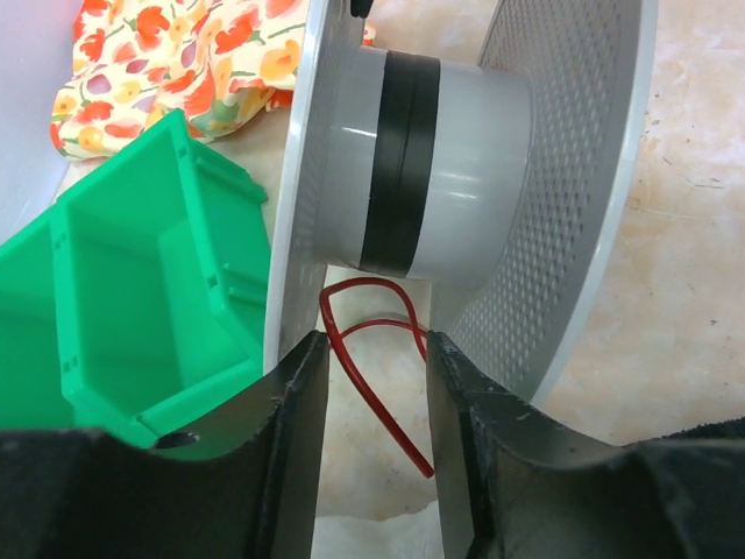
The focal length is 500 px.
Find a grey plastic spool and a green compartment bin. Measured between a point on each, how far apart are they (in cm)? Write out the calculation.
Grey plastic spool: pixel (534, 128), depth ≈ 15.3 cm
Green compartment bin: pixel (161, 245), depth ≈ 40.1 cm
Offset in the image plane ≈ 22.1 cm
Depth offset = 40.1 - 15.3 = 24.8 cm
Total distance = √(offset in the image plane² + depth offset²) = √(22.1² + 24.8²) = 33.2 cm
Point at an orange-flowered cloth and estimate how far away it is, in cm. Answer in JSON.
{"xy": [199, 57], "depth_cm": 39.1}
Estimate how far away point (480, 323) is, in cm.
17.6
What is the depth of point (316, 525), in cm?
20.6
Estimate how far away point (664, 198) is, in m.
0.248
